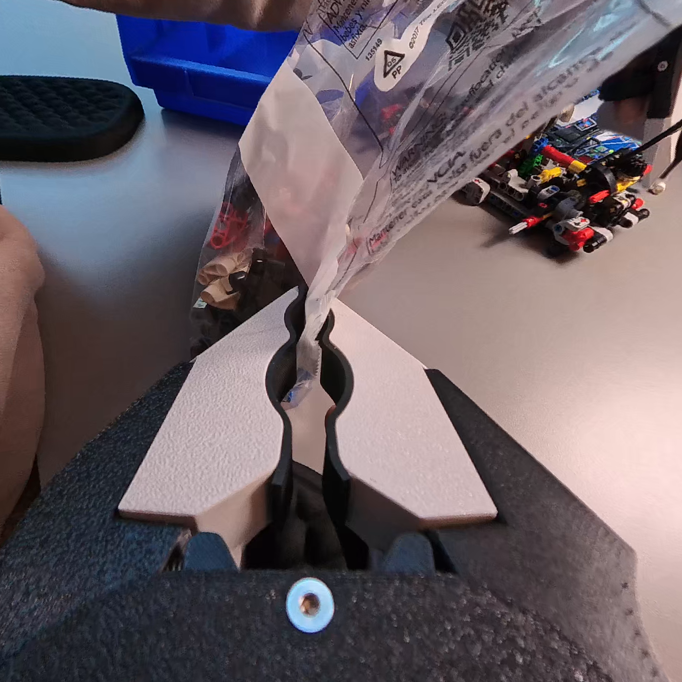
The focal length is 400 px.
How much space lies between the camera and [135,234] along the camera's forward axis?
0.273 meters

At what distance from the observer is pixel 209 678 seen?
1.73 inches

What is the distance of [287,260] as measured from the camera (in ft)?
0.462

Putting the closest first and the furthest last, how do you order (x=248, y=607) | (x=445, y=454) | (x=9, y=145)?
(x=248, y=607), (x=445, y=454), (x=9, y=145)

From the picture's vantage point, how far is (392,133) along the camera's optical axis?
95 mm

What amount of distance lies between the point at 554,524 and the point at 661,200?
397mm

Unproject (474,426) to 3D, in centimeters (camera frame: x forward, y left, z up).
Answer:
(8.3, -2.6, -1.7)

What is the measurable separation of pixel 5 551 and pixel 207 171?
329mm

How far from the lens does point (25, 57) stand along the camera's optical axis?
1.398 feet

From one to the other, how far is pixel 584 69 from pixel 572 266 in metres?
0.254

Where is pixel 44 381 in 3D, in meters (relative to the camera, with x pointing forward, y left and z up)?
(0.196, 0.155, -0.021)

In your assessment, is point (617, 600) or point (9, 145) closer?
point (617, 600)

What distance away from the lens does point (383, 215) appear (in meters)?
0.095

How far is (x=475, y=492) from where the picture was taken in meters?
0.070

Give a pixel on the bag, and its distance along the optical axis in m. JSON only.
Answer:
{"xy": [479, 60], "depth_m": 0.082}

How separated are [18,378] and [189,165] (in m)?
0.228

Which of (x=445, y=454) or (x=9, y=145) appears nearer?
(x=445, y=454)

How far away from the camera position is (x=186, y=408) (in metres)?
0.082
